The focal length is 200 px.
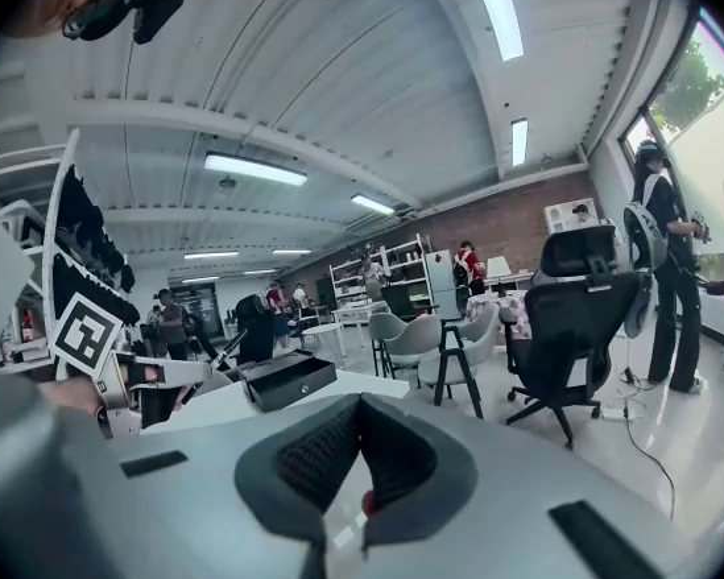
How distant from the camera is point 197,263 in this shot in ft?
13.170

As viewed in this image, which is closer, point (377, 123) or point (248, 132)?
point (248, 132)

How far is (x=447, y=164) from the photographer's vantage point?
296.4 centimetres

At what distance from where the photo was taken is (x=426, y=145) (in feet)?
7.979

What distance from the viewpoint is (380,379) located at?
21.16 inches

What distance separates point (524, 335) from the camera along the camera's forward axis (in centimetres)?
139.9

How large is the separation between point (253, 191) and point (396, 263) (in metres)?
3.293

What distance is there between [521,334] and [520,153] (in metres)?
2.574

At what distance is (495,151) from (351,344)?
13.217 feet

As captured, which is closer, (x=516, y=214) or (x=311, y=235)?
(x=516, y=214)

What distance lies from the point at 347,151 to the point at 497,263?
7.366ft

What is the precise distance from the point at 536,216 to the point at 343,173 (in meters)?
3.706

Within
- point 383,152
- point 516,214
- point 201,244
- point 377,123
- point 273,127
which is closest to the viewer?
point 273,127

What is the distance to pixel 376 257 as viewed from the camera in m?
4.895

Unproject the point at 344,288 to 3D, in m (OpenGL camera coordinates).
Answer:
(-0.439, 0.035, -5.067)

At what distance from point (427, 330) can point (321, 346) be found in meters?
2.971

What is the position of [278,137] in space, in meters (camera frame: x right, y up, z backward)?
(-0.859, 1.593, -1.712)

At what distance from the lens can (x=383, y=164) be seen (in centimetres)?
278.2

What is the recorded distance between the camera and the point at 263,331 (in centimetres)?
125.0

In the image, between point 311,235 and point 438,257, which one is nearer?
point 438,257

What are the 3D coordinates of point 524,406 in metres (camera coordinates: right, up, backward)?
(1.130, -0.803, -1.025)

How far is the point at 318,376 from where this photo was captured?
0.533m

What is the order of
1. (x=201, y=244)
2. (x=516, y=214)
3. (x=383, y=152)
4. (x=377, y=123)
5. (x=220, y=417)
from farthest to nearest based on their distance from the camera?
(x=201, y=244) > (x=516, y=214) > (x=383, y=152) > (x=377, y=123) > (x=220, y=417)
